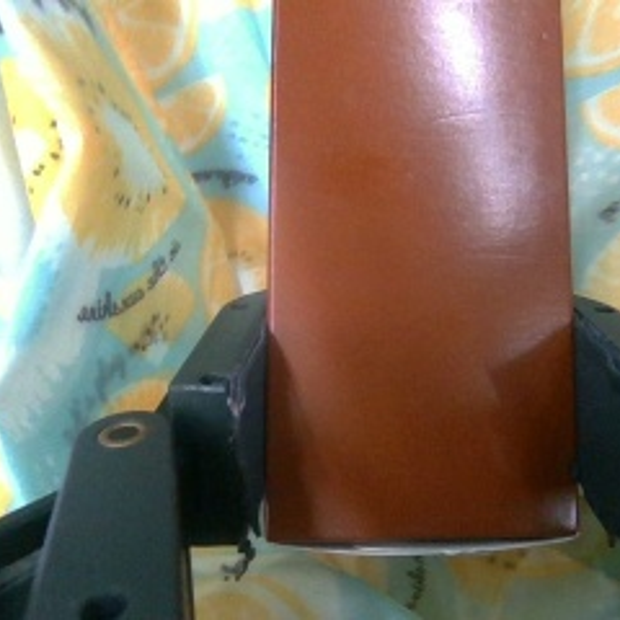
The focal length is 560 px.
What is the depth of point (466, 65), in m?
0.087
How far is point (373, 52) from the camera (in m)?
0.087
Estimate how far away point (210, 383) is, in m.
0.069
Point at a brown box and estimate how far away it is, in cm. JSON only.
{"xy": [422, 430], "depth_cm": 8.0}
